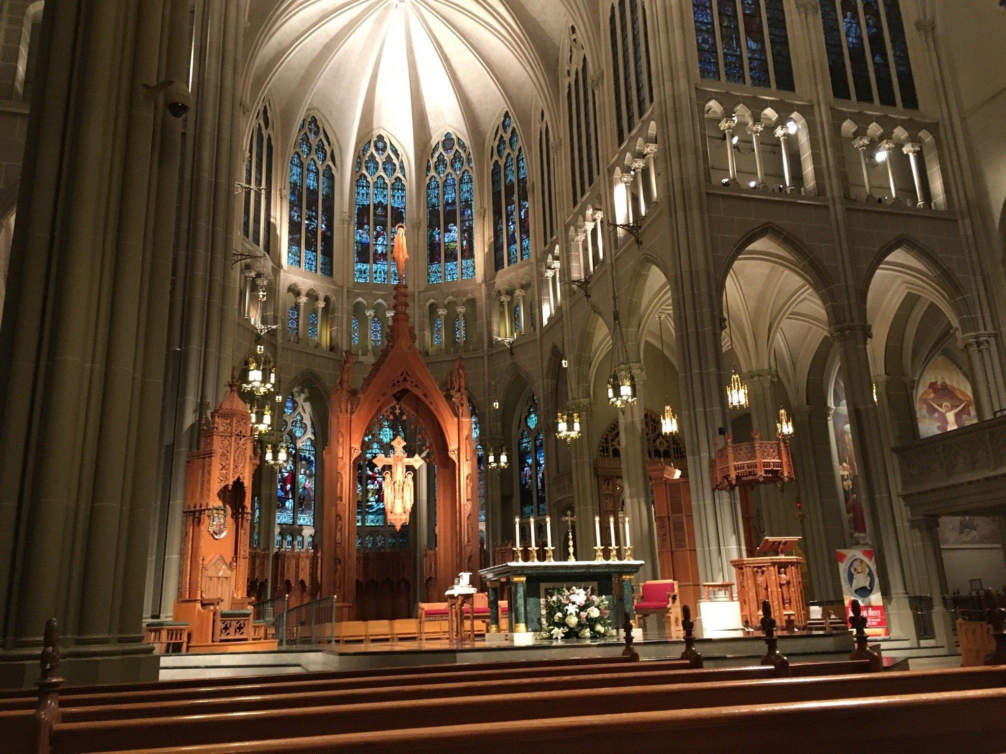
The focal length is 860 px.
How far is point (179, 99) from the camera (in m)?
8.602
